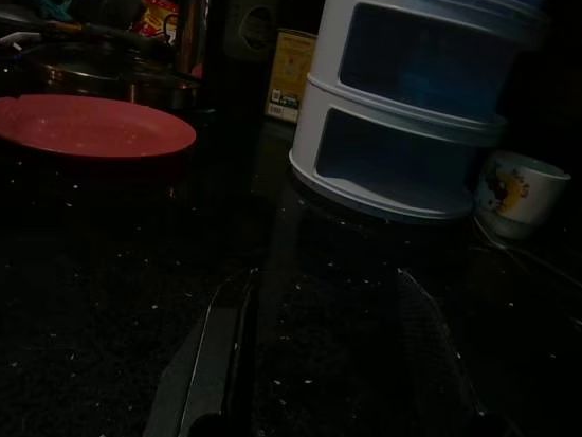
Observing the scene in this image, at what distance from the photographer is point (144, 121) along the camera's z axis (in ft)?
1.786

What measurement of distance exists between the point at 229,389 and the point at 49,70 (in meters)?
0.725

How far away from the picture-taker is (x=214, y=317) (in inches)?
3.36

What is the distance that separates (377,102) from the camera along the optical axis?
0.422 meters

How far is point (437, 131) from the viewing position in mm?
415

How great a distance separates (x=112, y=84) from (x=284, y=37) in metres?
0.272

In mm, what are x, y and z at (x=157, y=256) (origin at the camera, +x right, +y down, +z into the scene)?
(-91, 25, 294)

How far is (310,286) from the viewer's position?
304 millimetres

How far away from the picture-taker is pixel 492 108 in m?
0.487

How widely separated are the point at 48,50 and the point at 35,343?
2.352 feet

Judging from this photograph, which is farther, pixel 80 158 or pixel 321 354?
pixel 80 158

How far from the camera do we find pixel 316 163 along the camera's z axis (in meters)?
0.470

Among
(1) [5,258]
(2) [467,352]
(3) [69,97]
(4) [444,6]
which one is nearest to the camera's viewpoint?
(2) [467,352]

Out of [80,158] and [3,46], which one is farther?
[3,46]

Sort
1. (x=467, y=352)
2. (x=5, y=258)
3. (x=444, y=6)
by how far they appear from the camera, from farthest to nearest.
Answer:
1. (x=444, y=6)
2. (x=5, y=258)
3. (x=467, y=352)

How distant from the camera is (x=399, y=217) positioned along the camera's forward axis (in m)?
0.447

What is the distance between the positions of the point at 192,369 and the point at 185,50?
67.7cm

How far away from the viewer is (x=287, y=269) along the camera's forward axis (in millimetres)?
317

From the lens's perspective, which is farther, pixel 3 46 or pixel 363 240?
pixel 3 46

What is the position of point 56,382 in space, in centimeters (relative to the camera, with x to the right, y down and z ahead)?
(-10.0, 7.0, 18.4)

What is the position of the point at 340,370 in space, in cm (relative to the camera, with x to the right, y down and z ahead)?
(2.7, 8.2, 23.3)

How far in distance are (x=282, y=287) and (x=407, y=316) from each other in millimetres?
197

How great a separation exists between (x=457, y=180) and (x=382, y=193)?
0.339 ft
